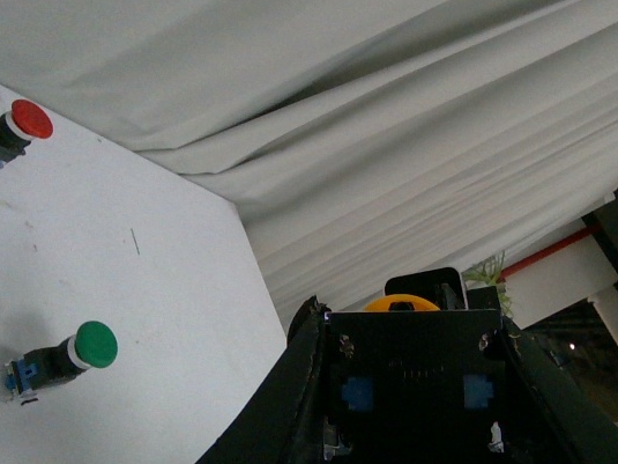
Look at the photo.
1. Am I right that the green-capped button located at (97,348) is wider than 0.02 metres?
Yes.
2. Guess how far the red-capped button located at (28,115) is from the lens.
About 0.402 metres.
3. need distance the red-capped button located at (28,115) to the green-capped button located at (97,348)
About 0.218 metres.
